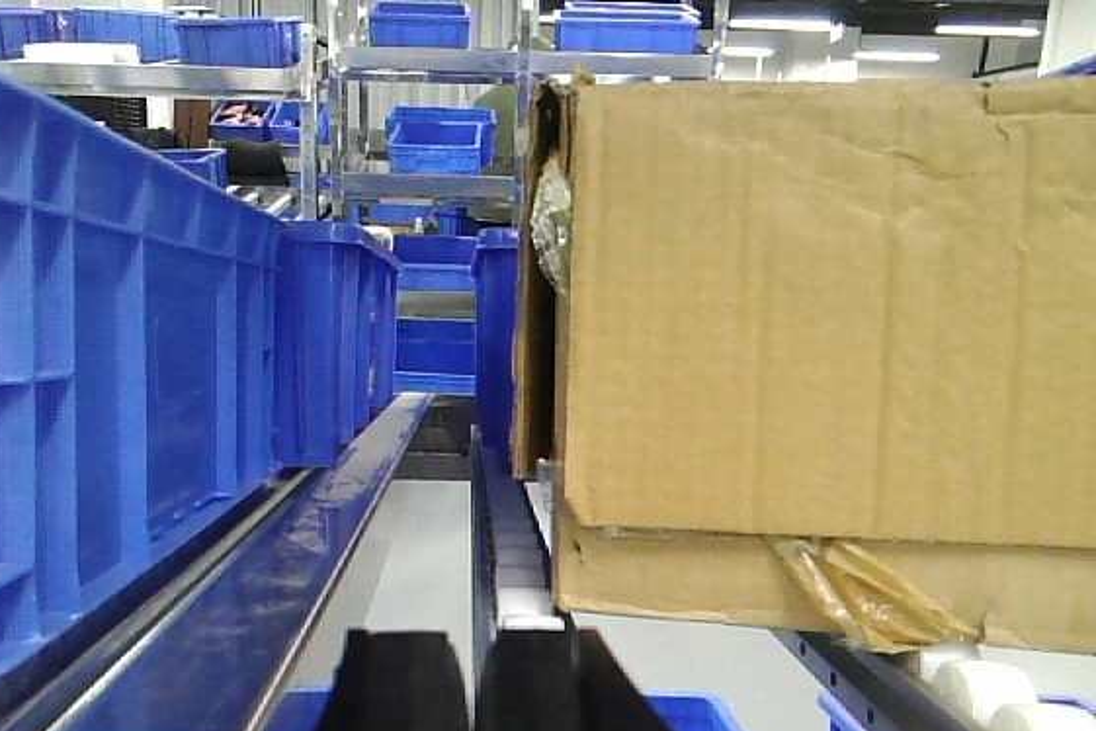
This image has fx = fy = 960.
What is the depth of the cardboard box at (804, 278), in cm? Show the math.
Physical size: about 18.9 cm
Opposite edges: (804, 85), (804, 626)
Size in pixels = 626 - 85 = 541 px
Depth = focal length * physical size / size in pixels = 960 * 18.9 / 541 = 33.5 cm
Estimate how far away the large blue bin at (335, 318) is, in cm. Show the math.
Physical size: about 16.6 cm
Opposite edges: (327, 464), (341, 224)
Size in pixels = sqrt((341 - 327)^2 + (464 - 224)^2) = 240 px
Depth = focal length * physical size / size in pixels = 960 * 16.6 / 240 = 66.4 cm
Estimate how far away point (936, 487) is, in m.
0.334
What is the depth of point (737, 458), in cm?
34.0
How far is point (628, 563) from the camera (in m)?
0.357
